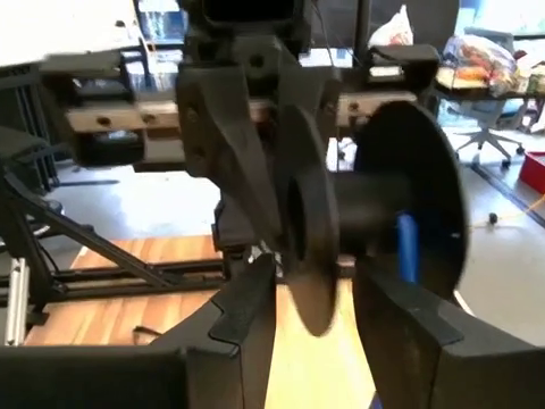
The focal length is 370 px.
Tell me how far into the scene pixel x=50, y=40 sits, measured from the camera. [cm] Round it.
247 cm.
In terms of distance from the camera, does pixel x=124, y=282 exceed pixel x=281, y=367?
Yes.
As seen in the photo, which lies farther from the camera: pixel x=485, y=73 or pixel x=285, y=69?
Pixel x=485, y=73.
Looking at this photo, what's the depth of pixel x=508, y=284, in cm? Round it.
182 cm.
